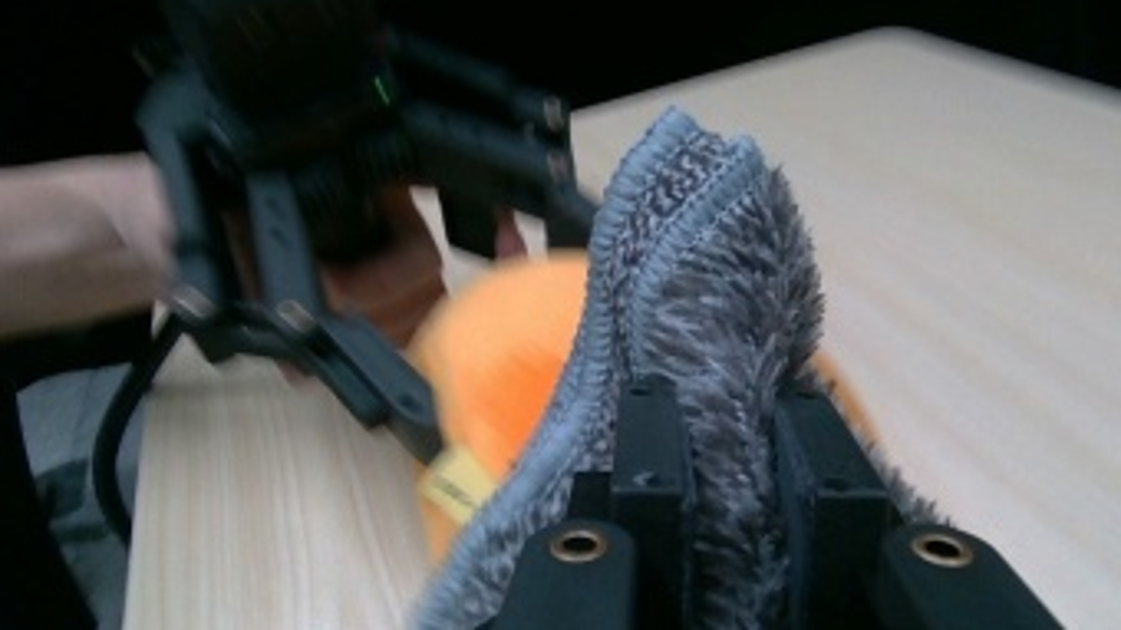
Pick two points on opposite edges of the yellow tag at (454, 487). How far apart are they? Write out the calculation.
Actual span ≈ 1.1 cm
Opposite edges: (439, 503), (477, 465)
Apparent span = sqrt((477 - 439)^2 + (503 - 465)^2) = 54 px
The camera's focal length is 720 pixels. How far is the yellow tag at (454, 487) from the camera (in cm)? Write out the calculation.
Depth = focal length * actual span / apparent span = 720 * 1.1 / 54 = 14.7 cm
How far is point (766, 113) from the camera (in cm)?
51.0
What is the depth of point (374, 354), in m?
0.156
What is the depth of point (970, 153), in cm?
43.5
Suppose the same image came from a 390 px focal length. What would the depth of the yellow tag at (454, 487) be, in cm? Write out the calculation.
Depth = focal length * actual span / apparent span = 390 * 1.1 / 54 = 7.9 cm
